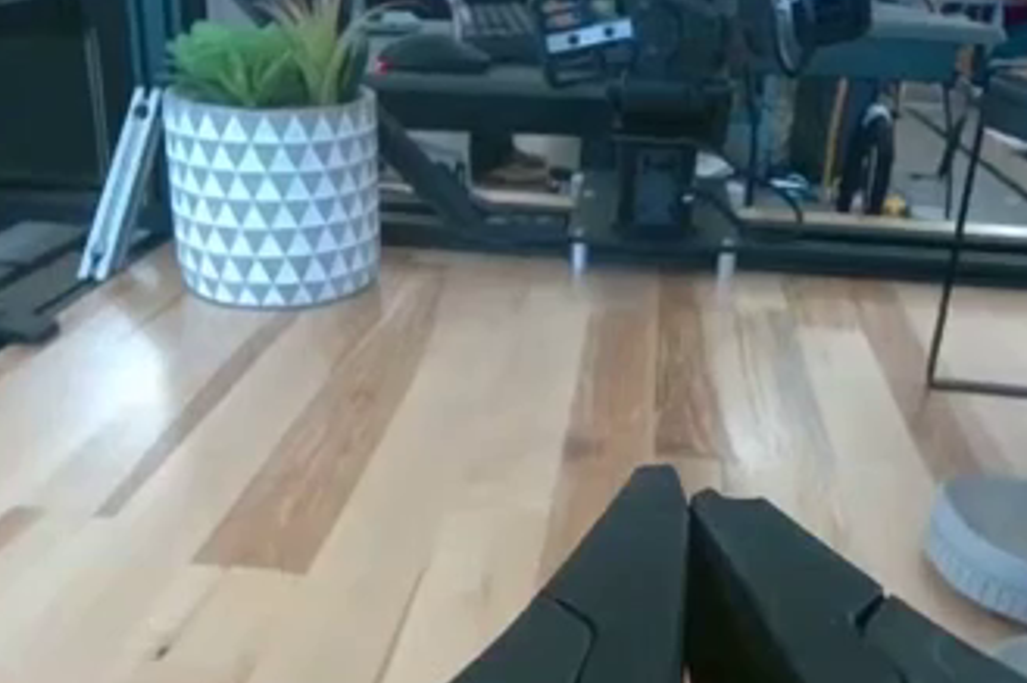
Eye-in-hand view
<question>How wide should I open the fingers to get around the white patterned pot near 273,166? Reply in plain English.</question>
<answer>Looks like 4.8 inches.</answer>
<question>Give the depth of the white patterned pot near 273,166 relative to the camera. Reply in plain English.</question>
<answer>Depth: 23.5 inches.</answer>
